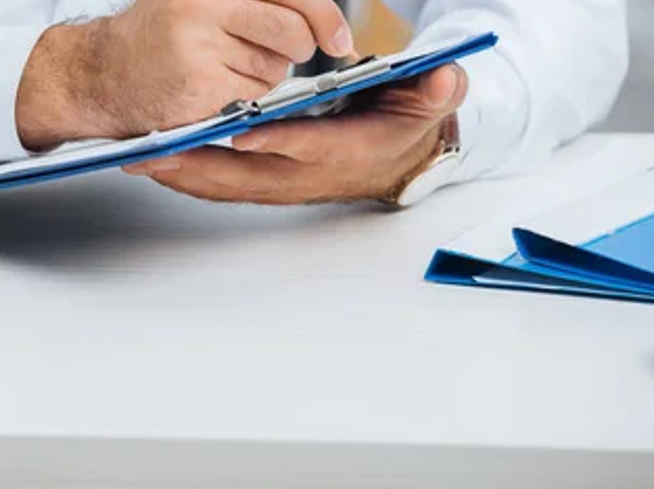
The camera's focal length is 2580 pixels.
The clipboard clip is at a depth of 109 cm.
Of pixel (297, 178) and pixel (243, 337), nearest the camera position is pixel (243, 337).
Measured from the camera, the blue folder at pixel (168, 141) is 106 cm away.
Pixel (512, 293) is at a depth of 108 cm.
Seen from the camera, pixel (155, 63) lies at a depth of 112 cm.
